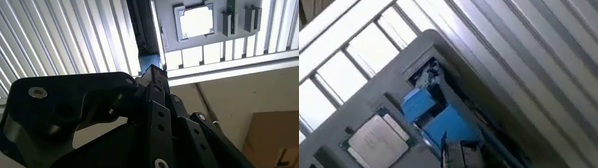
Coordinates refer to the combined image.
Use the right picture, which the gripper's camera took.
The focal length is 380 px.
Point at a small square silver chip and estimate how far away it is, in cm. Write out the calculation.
Position in the image: (377, 142)
Edges: (358, 162), (399, 125)
Size in the image = √((399 − 358)² + (162 − 125)²) = 55 px
Physical size ≈ 4.9 cm
Distance = focal length × physical size ÷ size in the image = 380 × 4.9 ÷ 55 = 33.9 cm
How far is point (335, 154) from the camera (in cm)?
34.0
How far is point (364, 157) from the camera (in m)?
0.327
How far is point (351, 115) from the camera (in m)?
0.340
